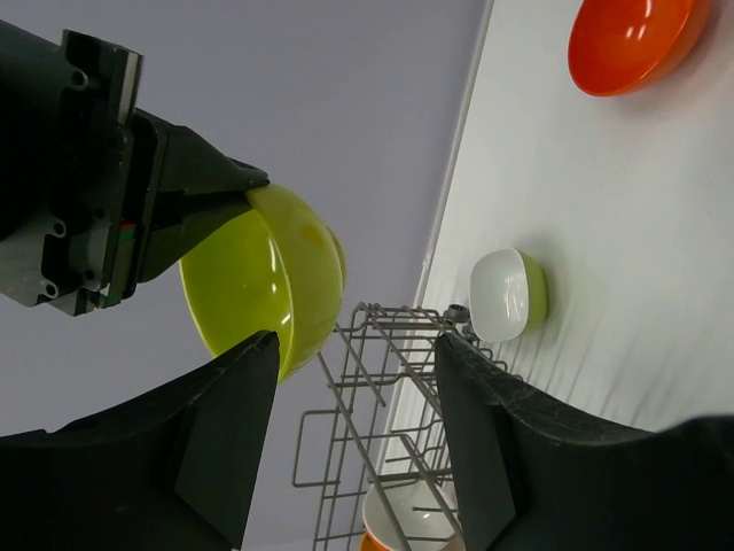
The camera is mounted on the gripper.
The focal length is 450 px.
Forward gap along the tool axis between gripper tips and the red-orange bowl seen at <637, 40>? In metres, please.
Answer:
About 0.309 metres, forward only.
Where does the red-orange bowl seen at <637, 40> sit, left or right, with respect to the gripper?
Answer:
Confirmed: right.
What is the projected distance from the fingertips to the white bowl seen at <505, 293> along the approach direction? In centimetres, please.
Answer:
About 24.2 centimetres, forward only.
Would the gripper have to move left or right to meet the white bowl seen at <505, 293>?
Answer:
Looks like right.
